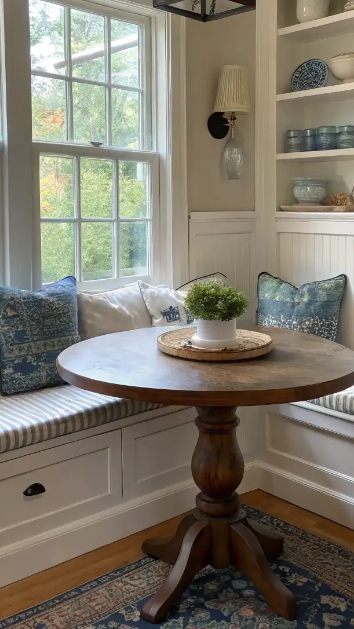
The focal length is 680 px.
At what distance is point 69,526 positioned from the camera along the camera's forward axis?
2.51 meters

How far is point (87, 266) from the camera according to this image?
3120mm

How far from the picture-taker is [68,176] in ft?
9.88

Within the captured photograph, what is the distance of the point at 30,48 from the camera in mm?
2808

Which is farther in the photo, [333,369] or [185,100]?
[185,100]

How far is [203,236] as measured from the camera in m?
3.42

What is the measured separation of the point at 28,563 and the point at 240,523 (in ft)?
2.45

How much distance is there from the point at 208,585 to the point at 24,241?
1524 millimetres

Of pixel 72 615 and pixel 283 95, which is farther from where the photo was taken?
pixel 283 95

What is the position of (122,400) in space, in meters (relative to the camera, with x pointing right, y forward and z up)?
(-0.21, 2.62, -0.33)

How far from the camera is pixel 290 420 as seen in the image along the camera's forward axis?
10.1 feet

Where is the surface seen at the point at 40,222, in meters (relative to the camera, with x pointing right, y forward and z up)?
(-0.58, 2.91, 0.40)

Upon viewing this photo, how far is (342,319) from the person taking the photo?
3254 millimetres

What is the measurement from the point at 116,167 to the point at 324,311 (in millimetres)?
1193

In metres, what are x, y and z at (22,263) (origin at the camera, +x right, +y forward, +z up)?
(-0.64, 2.86, 0.22)

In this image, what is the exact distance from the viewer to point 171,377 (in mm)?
1963

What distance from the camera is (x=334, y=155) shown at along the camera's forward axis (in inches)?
126

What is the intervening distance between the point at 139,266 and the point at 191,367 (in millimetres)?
1323

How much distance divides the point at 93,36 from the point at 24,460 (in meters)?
1.91

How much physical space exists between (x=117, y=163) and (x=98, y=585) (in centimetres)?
183
